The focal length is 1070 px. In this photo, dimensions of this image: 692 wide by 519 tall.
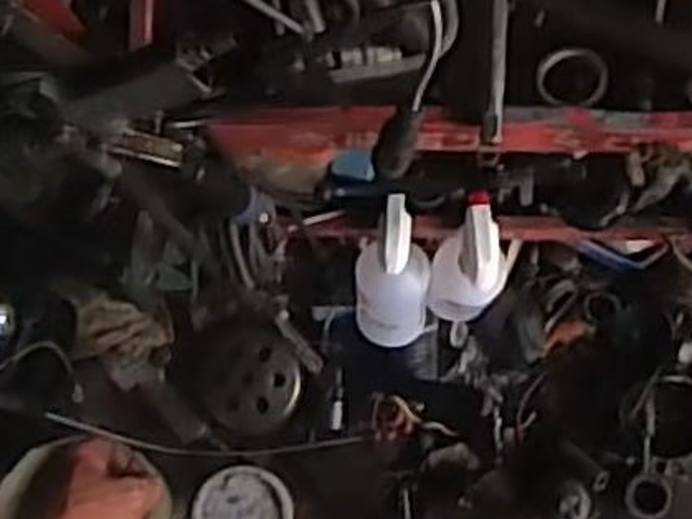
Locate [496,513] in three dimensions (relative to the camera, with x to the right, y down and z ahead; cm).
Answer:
(18.7, 31.5, 132.1)

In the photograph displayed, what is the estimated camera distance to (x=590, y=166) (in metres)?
0.96

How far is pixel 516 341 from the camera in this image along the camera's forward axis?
132.4cm

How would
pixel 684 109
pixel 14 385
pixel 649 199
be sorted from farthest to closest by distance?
1. pixel 14 385
2. pixel 649 199
3. pixel 684 109

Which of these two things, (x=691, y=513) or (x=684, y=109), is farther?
(x=691, y=513)

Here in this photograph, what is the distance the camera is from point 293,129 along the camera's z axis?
0.69 metres

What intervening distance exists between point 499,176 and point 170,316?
1.776 ft

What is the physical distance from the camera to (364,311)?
41.89 inches

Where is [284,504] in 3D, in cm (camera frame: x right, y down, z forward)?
(-7.3, 29.2, 126.1)

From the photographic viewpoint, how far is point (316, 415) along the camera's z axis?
4.369 ft

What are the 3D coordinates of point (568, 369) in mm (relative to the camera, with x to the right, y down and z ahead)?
(275, 136, 1321)

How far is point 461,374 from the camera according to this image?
52.66 inches

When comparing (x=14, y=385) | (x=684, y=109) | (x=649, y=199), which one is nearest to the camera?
(x=684, y=109)

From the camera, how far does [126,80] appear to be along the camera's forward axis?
1.704 ft

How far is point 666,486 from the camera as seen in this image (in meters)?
1.27

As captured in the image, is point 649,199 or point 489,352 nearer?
point 649,199

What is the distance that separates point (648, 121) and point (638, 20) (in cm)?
7.1

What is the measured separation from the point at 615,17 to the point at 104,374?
848mm

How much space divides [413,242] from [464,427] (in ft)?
1.27

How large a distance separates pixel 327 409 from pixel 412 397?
106 millimetres

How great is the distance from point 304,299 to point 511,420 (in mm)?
301

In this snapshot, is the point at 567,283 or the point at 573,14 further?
the point at 567,283

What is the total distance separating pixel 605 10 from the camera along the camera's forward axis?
2.336ft
